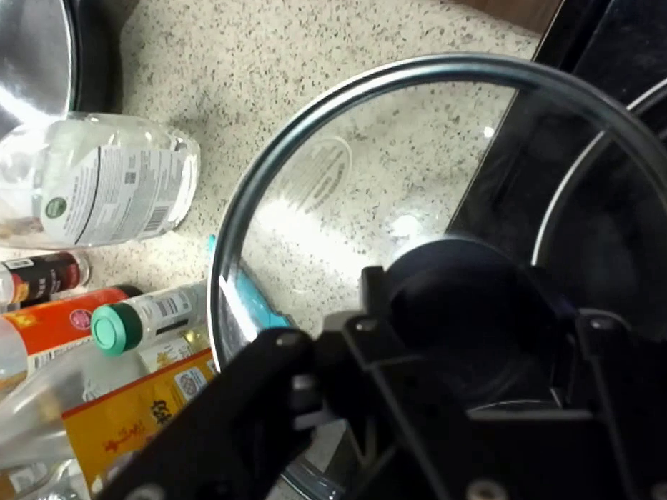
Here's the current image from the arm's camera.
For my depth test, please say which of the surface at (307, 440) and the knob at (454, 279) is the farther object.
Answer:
The more distant is the knob at (454, 279).
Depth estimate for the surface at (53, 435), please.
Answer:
39.8 centimeters or so.
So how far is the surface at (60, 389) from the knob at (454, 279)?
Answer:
Approximately 35.9 centimeters.
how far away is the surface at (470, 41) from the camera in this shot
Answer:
Roughly 35.5 centimeters.
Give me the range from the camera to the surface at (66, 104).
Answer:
I'd say 47.9 centimeters.
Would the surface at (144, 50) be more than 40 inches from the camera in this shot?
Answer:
no
